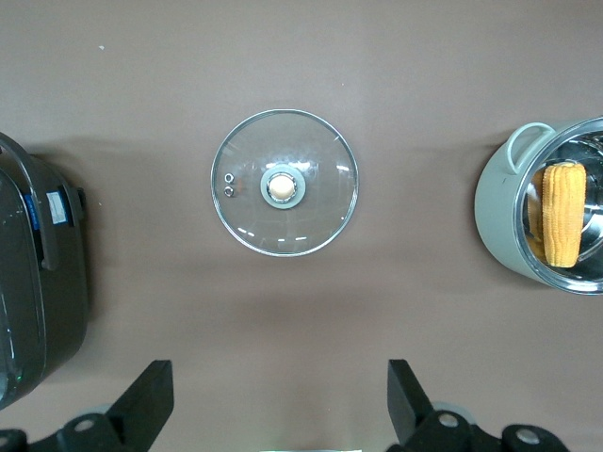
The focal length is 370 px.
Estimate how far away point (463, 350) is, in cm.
64.5
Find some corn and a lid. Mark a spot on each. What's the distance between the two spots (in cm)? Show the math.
Corn: at (563, 179), depth ~ 48.9 cm
Lid: at (284, 171), depth ~ 56.9 cm
Difference in the image plane ~ 38.3 cm
Depth difference = 56.9 - 48.9 = 8.0 cm
Straight-line distance = sqrt(difference in the image plane**2 + depth difference**2) = sqrt(38.3**2 + 8.0**2) = 39.1 cm
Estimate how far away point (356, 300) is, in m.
0.629
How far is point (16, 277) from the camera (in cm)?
46.3
